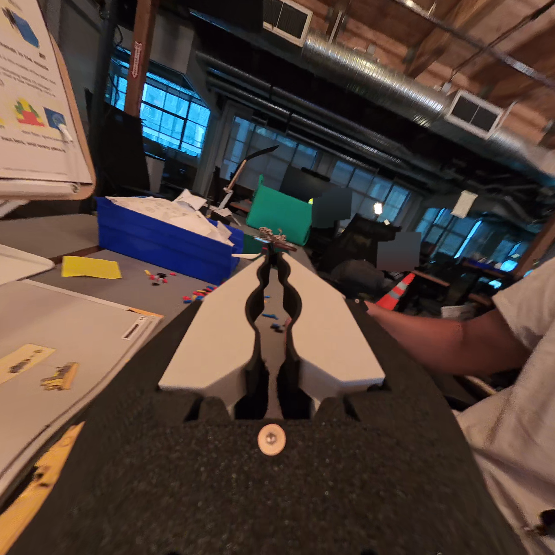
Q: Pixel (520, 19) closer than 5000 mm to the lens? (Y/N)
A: Y
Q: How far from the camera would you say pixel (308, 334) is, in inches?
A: 3.1 in
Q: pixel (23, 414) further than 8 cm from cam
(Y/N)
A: Y
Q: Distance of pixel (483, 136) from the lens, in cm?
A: 305.8 cm
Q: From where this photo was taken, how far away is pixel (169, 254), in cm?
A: 49.9 cm
